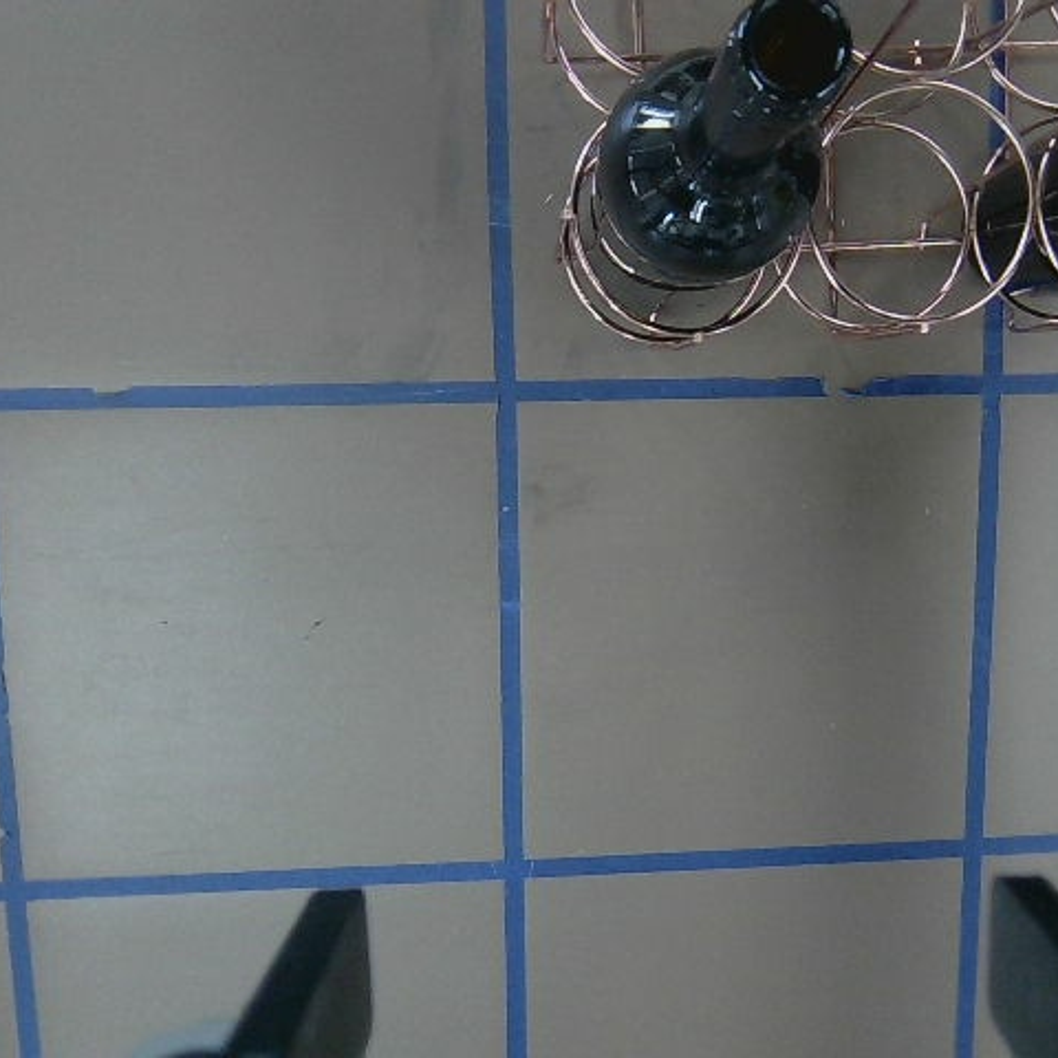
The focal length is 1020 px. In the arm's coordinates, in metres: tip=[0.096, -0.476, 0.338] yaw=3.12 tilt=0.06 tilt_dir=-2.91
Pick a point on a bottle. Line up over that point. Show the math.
Bottle: pixel (710, 144)
Going straight down, the gripper lands at: (580, 596)
Offset right in the image ~ 0.030 m
Offset up in the image ~ 0.154 m
Image right, in the arm's axes = (cos(yaw), sin(yaw)) = (cos(3.12), sin(3.12)) = (-1.000, 0.022)
Image up, in the arm's axes = (-sin(yaw), cos(yaw)) = (-0.022, -1.000)
Move = offset right * image right + offset up * image up = 0.030 * (-1.000, 0.022) + 0.154 * (-0.022, -1.000) = (-0.033, -0.153) m
New position = tip + move = (0.096, -0.476) + (-0.033, -0.153) = (0.063, -0.629) m
Distance to move = sqrt((-0.033)**2 + (-0.153)**2) = 0.157 m
Lined up before moving (within 0.02 m)? 0.157 >= 0.02, so no
